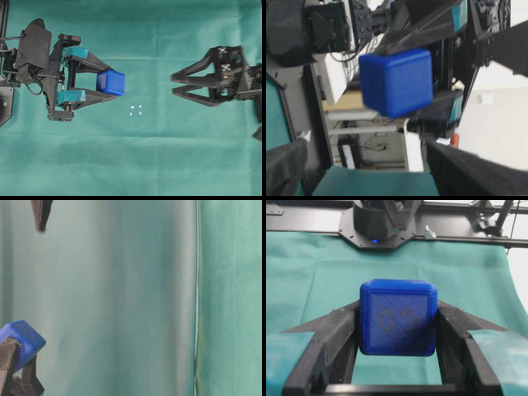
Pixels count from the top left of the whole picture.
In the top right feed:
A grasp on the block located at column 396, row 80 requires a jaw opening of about 5.4 centimeters.
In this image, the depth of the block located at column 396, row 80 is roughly 25.5 centimeters.
